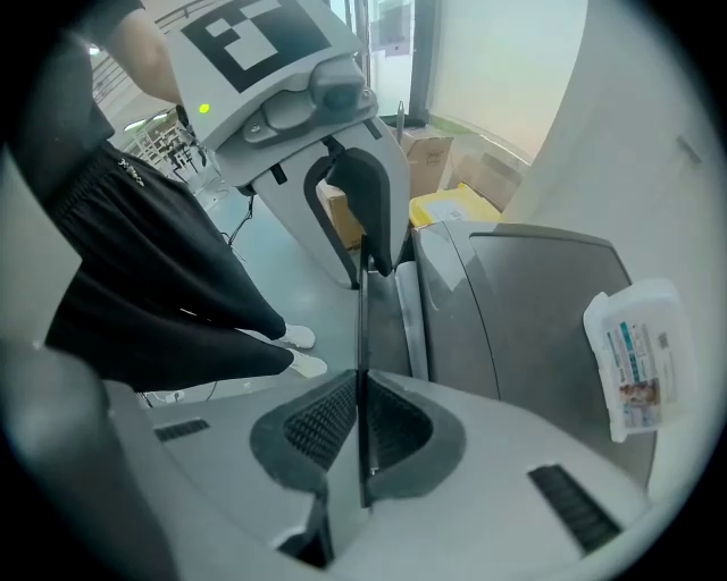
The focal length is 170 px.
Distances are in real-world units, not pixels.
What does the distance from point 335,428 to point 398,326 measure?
0.285ft

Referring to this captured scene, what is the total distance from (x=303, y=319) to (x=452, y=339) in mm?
1001

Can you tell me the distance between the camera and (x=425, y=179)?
83.7 cm

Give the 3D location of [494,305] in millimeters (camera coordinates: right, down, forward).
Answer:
(101, 13, 113)

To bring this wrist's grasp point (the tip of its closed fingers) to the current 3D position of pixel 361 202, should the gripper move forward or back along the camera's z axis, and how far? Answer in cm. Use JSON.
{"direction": "forward", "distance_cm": 2.4}

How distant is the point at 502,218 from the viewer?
1.813ft

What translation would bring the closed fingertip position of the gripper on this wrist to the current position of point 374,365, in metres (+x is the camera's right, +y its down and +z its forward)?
(0.015, 0.006, 0.017)

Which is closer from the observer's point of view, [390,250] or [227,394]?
[390,250]

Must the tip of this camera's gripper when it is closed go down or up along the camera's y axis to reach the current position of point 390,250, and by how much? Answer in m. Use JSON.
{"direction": "up", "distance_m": 0.081}

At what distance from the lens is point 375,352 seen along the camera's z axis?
0.128m

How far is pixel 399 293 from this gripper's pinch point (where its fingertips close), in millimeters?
78

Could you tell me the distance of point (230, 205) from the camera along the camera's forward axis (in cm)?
162.0

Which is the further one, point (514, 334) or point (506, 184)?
point (506, 184)

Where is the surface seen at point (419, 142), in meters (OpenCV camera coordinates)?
(0.261, -0.686, 0.635)

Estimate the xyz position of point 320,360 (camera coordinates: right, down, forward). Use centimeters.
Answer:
(-23.5, 39.3, 88.2)

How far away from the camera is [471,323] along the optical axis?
0.108 meters

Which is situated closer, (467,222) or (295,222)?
(295,222)

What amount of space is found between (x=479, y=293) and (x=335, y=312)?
0.944m

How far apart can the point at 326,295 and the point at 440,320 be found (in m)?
0.996

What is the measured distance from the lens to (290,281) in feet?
3.677

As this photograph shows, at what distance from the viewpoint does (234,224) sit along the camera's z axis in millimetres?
1453

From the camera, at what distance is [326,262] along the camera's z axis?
11.2 cm

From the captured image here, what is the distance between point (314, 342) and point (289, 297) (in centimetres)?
35.4

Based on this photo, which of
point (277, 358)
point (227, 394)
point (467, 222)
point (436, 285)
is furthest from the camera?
point (227, 394)

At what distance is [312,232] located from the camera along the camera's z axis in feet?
0.332

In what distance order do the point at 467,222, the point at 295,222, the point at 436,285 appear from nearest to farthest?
the point at 295,222, the point at 436,285, the point at 467,222

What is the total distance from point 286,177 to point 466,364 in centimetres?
15.9
